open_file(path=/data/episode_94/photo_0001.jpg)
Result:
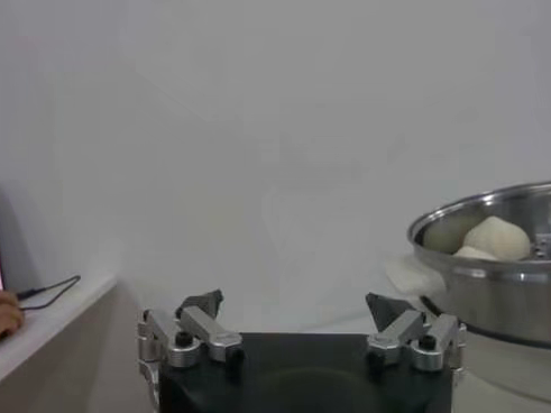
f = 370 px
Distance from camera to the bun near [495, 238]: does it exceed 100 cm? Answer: No.
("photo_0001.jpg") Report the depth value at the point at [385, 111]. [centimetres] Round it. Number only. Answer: 67
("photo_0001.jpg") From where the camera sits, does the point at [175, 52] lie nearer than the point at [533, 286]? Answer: No.
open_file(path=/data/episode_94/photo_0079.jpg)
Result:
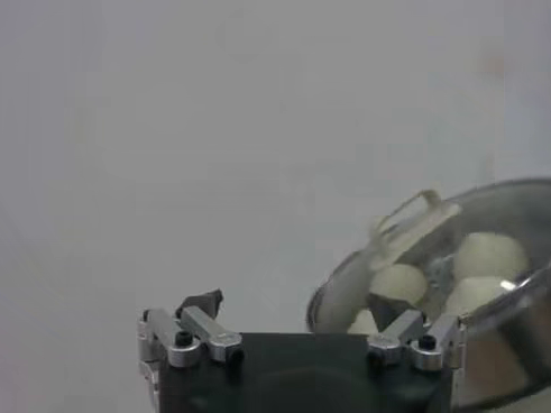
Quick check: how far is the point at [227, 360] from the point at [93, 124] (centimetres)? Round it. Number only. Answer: 61
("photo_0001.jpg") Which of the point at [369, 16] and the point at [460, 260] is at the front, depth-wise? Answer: point at [460, 260]
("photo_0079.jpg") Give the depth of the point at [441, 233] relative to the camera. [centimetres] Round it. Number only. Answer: 49
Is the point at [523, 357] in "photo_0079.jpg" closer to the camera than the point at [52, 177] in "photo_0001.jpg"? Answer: Yes.
